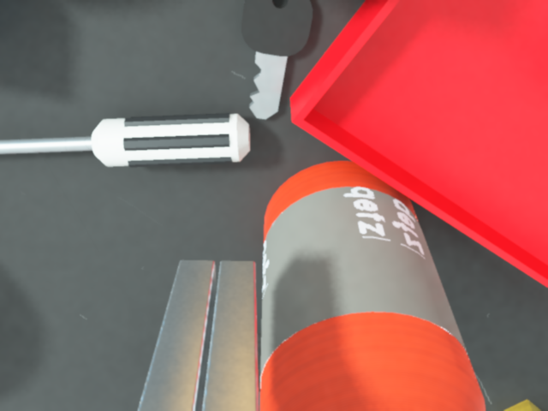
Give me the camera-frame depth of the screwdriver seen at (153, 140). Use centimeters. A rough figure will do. Maybe 15 cm.
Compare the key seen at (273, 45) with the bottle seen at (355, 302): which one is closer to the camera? The bottle is nearer the lens.
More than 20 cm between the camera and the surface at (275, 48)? no
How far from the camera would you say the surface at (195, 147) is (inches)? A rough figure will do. Roughly 6 in from the viewpoint.
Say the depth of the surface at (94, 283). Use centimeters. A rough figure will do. I'd estimate 20 cm.
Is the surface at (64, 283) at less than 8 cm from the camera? no
